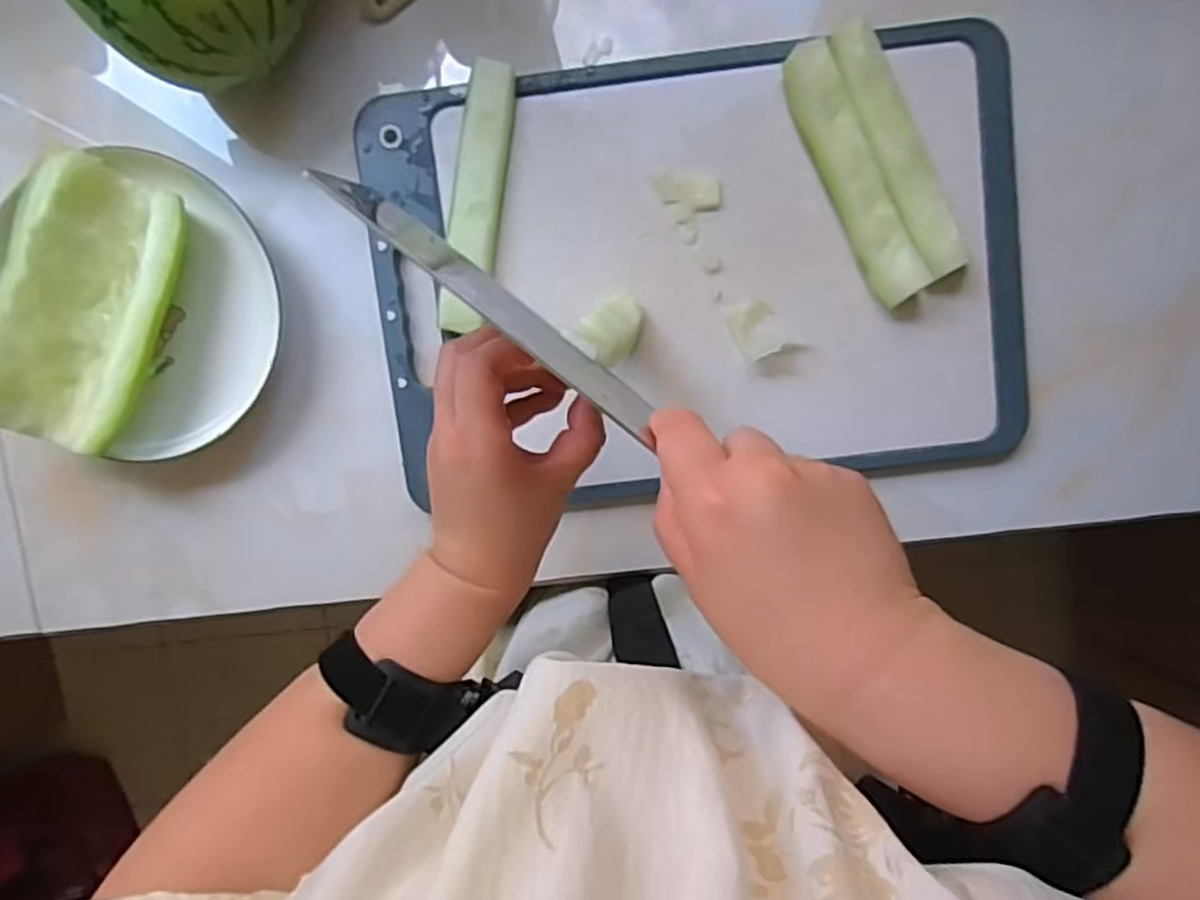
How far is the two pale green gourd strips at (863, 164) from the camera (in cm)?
47.6
